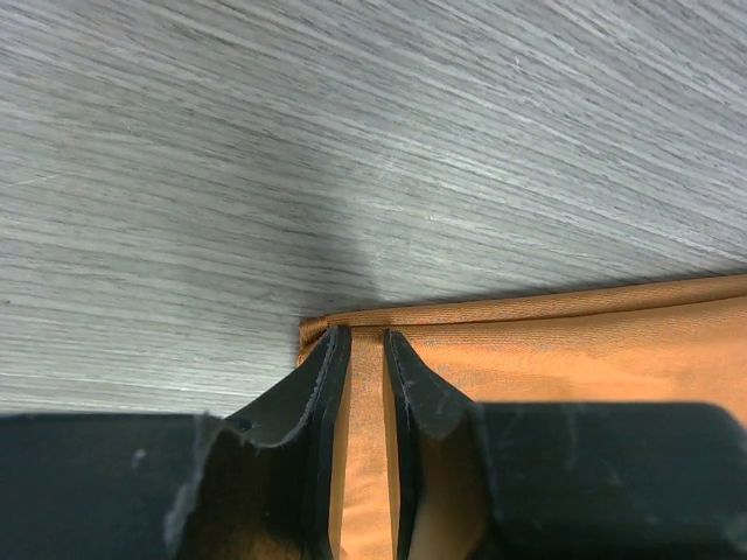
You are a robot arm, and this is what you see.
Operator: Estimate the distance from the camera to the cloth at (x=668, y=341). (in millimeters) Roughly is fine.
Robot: Around 197 millimetres.
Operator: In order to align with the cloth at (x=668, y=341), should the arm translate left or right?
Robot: For the cloth at (x=668, y=341), it's right.
